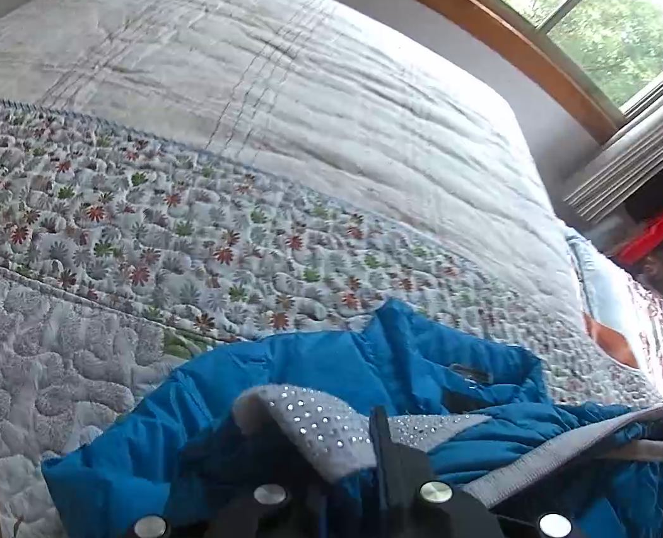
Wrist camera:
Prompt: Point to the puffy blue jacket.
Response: [323, 367]

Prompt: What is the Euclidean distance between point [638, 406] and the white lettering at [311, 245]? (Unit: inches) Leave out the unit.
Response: No white lettering visible

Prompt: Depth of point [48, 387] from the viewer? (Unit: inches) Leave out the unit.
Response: 6.8

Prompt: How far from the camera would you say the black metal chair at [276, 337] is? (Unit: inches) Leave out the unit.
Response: Not in the image

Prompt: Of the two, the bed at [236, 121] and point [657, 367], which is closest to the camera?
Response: bed at [236, 121]

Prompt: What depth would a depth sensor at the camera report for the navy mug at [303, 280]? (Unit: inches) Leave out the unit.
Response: Navy mug not found

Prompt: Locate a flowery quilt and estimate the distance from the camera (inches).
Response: [33, 304], 7.4 in

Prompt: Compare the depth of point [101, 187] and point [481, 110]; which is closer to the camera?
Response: point [101, 187]

